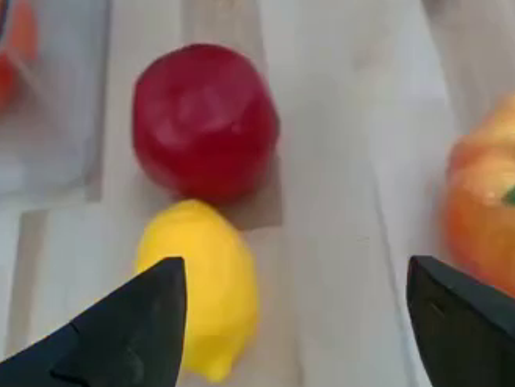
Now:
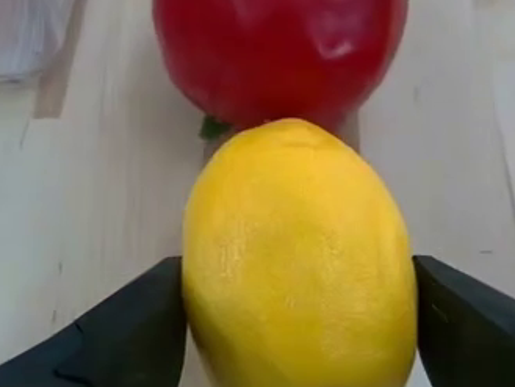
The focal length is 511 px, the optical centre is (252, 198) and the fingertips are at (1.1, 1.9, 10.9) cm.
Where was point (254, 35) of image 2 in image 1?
[180, 156]
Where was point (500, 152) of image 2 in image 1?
[370, 174]
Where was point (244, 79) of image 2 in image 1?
[183, 178]
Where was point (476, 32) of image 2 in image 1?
[355, 89]
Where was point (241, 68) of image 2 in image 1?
[179, 173]
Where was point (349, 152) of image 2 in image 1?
[214, 218]
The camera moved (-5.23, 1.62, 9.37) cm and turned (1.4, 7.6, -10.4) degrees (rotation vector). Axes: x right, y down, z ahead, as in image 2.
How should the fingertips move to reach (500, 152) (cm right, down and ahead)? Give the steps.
In image 1: (370, 174)
Lens distortion: small
With the camera's turn undone = (370, 174) rotated by (-1.4, -7.6, 10.4) degrees = (302, 202)
Disparity in x = 302 − 500 = -198 px
Pixels from centre = 302 − 252 = 50 px
Depth = (focal length × move right − pixels from centre × move ahead) / disparity = (511 × (-5.23) − 50 × 9.37) / (-198) = (-2672.53 − 468.5) / (-198) = -3141.03 / (-198) = 15.9 cm
Right of the camera = (x − centre x) × depth / focal length = (500 − 252) × 15.9 / 511 = 7.7 cm
Down from the camera = (y − centre y) × depth / focal length = (152 − 198) × 15.9 / 511 = -1.4 cm
Offset = (right, down, depth) − fingertips = (7.7, -1.4, 15.9) − (1.1, 1.9, 10.9) = (6.6, -3.3, 5.0) cm
Would the fingertips close on that exact spot? no
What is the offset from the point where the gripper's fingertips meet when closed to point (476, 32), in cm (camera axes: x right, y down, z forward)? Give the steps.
In image 1: (355, 89)
Lens distortion: small
With the camera's turn undone = (355, 89) rotated by (-1.4, -7.6, 10.4) degrees = (302, 118)
Disparity in x = 302 − 476 = -174 px
Pixels from centre = 302 − 252 = 50 px
Depth = (focal length × move right − pixels from centre × move ahead) / disparity = (511 × (-5.23) − 50 × 9.37) / (-174) = (-2672.53 − 468.5) / (-174) = -3141.03 / (-174) = 18.1 cm
Right of the camera = (x − centre x) × depth / focal length = (476 − 252) × 18.1 / 511 = 7.9 cm
Down from the camera = (y − centre y) × depth / focal length = (32 − 198) × 18.1 / 511 = -5.9 cm
Offset = (right, down, depth) − fingertips = (7.9, -5.9, 18.1) − (1.1, 1.9, 10.9) = (6.8, -7.8, 7.2) cm
Would the fingertips close on that exact spot? no
